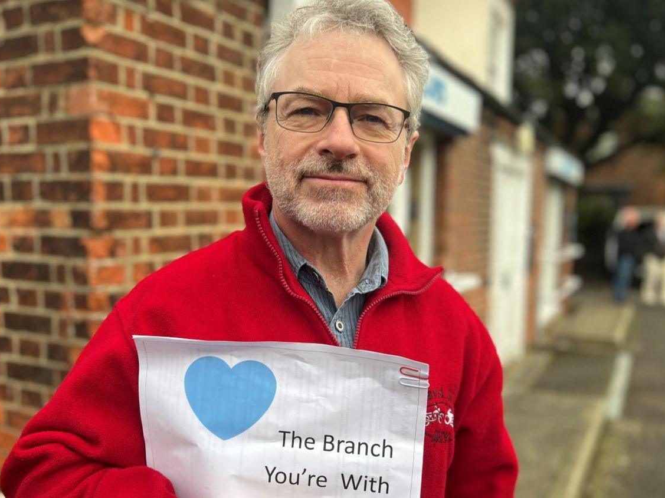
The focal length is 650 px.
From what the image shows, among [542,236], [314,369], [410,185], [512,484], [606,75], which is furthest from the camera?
[606,75]

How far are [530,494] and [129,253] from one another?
2.77 meters

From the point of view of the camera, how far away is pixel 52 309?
219 cm

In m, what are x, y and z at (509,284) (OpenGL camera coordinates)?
(2.05, -0.41, -7.65)

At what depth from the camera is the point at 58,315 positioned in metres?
2.18

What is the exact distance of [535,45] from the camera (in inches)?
714

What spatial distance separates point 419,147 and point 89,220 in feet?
11.0

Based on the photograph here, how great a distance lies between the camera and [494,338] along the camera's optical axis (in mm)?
7026

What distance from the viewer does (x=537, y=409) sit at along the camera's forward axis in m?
5.48

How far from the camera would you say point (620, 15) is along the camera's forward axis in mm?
17579

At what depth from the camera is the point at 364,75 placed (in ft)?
4.57

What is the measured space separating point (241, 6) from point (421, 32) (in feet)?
10.8

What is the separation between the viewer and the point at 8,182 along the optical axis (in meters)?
2.23

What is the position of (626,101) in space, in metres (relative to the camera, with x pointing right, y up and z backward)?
(8.23, 4.14, -18.69)

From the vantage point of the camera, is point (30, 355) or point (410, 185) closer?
point (30, 355)

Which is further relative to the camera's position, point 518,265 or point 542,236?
point 542,236

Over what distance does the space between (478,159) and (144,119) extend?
421cm

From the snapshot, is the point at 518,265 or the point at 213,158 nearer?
the point at 213,158

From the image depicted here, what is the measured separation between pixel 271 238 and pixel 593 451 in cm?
456

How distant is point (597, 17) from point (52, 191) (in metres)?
18.8

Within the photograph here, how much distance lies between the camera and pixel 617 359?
840cm

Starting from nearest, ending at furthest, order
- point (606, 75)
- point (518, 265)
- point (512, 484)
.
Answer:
point (512, 484), point (518, 265), point (606, 75)

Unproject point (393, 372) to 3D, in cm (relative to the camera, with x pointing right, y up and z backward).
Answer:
(12, -24, -125)
